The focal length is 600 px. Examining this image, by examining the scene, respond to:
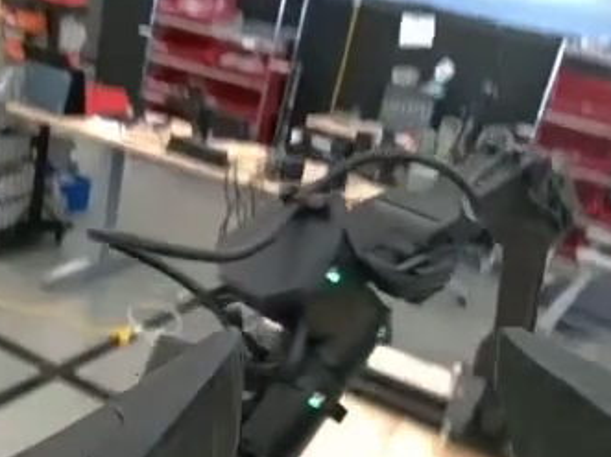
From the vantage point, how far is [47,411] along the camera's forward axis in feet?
6.593

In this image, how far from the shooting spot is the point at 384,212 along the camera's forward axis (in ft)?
1.326

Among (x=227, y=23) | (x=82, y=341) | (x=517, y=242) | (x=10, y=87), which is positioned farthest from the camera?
(x=227, y=23)

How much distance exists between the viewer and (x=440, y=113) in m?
4.991

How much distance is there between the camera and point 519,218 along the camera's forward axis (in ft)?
1.788

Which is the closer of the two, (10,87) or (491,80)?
(10,87)

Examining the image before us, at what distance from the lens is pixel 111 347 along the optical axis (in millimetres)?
2496

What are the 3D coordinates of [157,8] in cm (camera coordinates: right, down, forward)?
(-132.4, -197.8, 549.3)

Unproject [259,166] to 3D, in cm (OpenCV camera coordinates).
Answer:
(-19.0, -25.4, 250.6)

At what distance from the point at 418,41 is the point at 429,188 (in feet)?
16.010

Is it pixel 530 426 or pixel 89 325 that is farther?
pixel 89 325

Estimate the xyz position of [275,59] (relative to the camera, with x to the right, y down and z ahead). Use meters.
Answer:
(-0.258, -1.494, 5.390)

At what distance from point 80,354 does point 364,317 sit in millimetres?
2276

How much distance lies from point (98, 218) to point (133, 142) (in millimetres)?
799

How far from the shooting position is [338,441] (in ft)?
2.417

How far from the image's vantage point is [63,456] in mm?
62

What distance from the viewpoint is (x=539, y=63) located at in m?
4.510

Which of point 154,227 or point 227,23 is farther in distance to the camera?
point 227,23

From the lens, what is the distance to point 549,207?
21.31 inches

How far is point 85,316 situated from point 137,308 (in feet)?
0.835

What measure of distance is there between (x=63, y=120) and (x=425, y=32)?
3.305m

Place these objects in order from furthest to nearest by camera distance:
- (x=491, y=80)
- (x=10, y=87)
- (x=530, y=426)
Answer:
(x=491, y=80), (x=10, y=87), (x=530, y=426)

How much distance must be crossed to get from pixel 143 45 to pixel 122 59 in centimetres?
24.7
